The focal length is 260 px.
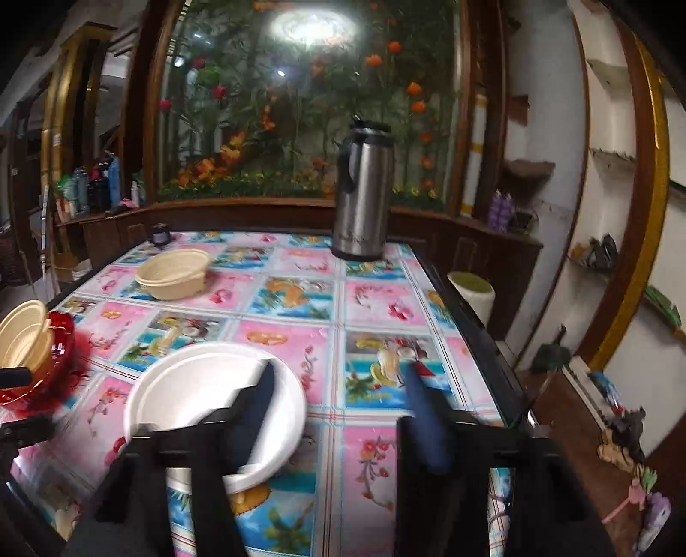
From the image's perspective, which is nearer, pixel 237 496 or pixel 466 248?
pixel 237 496

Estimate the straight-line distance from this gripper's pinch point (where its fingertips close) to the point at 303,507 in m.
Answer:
0.134

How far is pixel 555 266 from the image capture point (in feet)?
3.752

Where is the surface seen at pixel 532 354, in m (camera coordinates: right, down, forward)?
(1.090, 0.328, 1.165)

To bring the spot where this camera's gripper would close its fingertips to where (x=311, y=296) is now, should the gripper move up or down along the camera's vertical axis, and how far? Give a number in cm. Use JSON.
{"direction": "up", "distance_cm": 3.5}

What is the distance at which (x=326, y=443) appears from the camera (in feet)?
0.696

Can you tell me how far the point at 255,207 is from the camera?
131.1cm

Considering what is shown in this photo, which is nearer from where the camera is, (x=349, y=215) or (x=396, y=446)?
(x=396, y=446)

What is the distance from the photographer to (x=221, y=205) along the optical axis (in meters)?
1.298

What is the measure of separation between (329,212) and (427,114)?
80.9cm

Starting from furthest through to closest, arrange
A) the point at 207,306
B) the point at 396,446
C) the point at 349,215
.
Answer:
1. the point at 349,215
2. the point at 207,306
3. the point at 396,446

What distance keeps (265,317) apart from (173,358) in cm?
17.4

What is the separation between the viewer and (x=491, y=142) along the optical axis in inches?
46.06

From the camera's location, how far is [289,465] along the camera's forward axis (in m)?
0.188

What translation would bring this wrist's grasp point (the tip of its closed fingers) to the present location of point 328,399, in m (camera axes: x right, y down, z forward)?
(-0.012, 0.071, 0.130)

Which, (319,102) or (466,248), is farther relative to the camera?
(466,248)

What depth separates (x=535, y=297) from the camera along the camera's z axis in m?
1.313

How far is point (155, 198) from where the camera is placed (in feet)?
4.213

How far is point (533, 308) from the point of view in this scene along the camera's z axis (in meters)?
1.328

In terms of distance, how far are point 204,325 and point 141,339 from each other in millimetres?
101

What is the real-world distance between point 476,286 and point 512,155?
3.249 ft

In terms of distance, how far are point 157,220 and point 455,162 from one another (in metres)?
1.821

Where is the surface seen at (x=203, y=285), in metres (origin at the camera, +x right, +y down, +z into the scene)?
(-0.243, -0.019, 0.427)

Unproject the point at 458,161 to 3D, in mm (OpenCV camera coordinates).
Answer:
(674, -759, 1240)

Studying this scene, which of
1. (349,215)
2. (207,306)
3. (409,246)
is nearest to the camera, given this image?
(207,306)

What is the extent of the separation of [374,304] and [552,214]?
1495mm

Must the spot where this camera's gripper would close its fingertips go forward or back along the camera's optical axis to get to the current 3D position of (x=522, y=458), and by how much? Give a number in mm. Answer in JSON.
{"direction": "back", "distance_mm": 76}
